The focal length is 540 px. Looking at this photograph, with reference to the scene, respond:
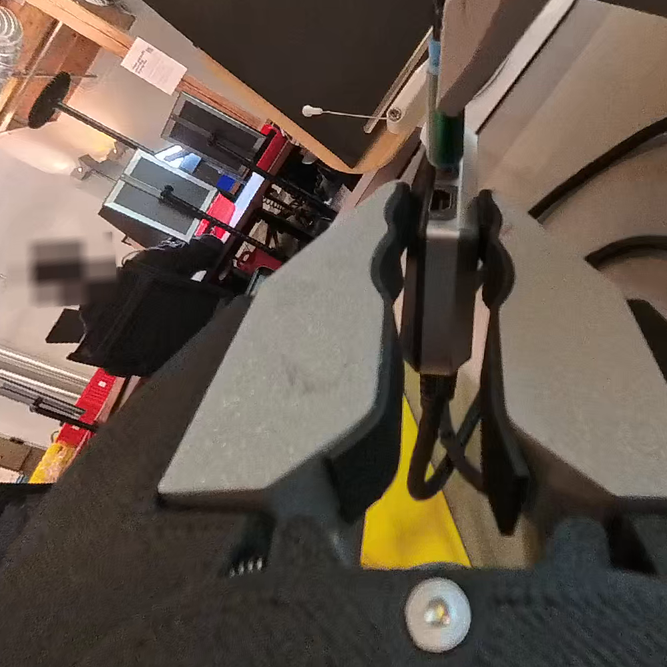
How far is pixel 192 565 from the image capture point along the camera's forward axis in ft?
0.218

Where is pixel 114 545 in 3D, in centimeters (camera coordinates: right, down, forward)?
(-2.2, 2.2, 7.0)

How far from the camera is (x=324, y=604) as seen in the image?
5.7cm

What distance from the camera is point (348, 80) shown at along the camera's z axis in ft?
1.517

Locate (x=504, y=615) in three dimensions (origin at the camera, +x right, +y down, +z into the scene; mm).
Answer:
(16, 26, 53)

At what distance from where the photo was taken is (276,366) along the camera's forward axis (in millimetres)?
87

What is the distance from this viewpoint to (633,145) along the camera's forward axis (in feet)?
0.897

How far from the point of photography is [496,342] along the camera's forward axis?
83 millimetres

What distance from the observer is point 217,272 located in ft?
8.220

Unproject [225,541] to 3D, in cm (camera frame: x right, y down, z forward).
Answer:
(-1.1, 2.2, 6.8)

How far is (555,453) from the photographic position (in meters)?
0.068

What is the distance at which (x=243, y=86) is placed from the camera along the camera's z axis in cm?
50.9
